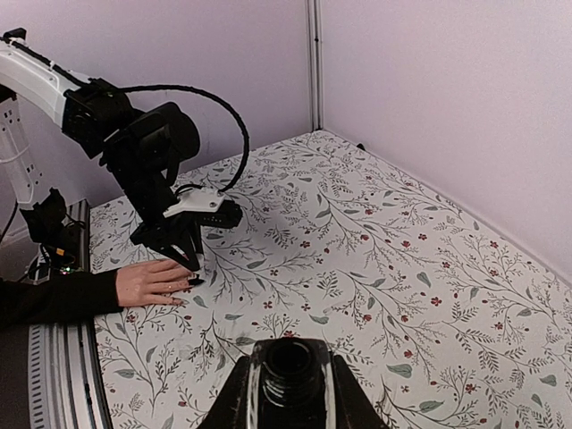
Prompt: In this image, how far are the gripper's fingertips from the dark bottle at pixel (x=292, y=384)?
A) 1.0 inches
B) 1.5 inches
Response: A) 1.0 inches

